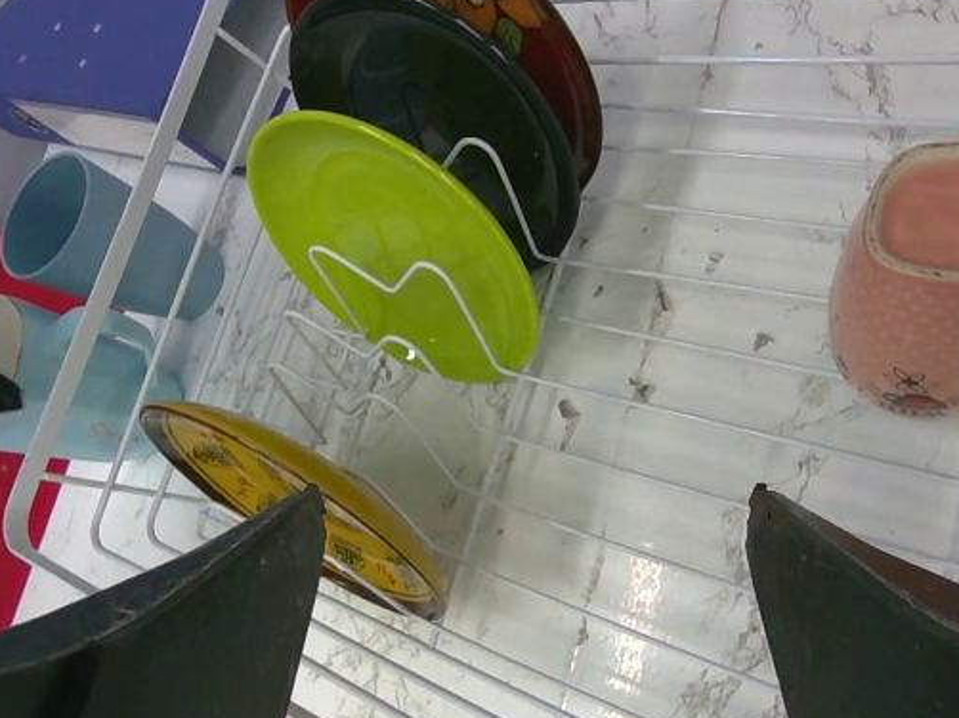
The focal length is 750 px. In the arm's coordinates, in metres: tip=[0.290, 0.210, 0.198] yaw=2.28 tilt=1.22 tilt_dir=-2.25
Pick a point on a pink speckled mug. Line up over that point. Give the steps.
Pink speckled mug: at (948, 262)
Where the gripper would land: (734, 578)
Error right in the picture ≈ 0.087 m
Error up in the picture ≈ 0.070 m
Picture right, in the arm's axes = (cos(yaw), sin(yaw)) = (cos(2.28), sin(2.28)) = (-0.651, 0.759)
Picture up, in the arm's axes = (-sin(yaw), cos(yaw)) = (-0.759, -0.651)
Move = error right × picture right + error up × picture up = 0.087 × (-0.651, 0.759) + 0.070 × (-0.759, -0.651) = (-0.110, 0.020) m
Goal = tip + move = (0.290, 0.210) + (-0.110, 0.020) = (0.180, 0.230) m
Length of the move = √((-0.110)² + 0.020²) = 0.112 m
Lined up before the move (within 0.02 m)? 0.112 ≥ 0.02, so no
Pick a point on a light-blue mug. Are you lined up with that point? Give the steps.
Light-blue mug: at (18, 337)
Where the gripper would land: (734, 578)
Error right in the picture ≈ -0.332 m
Error up in the picture ≈ 0.127 m
Picture right, in the arm's axes = (cos(yaw), sin(yaw)) = (cos(2.28), sin(2.28)) = (-0.651, 0.759)
Picture up, in the arm's axes = (-sin(yaw), cos(yaw)) = (-0.759, -0.651)
Move = error right × picture right + error up × picture up = -0.332 × (-0.651, 0.759) + 0.127 × (-0.759, -0.651) = (0.120, -0.335) m
Goal = tip + move = (0.290, 0.210) + (0.120, -0.335) = (0.410, -0.125) m
Length of the move = √(0.120² + (-0.335)²) = 0.356 m
Lined up (within 0.02 m)? 0.356 ≥ 0.02, so no
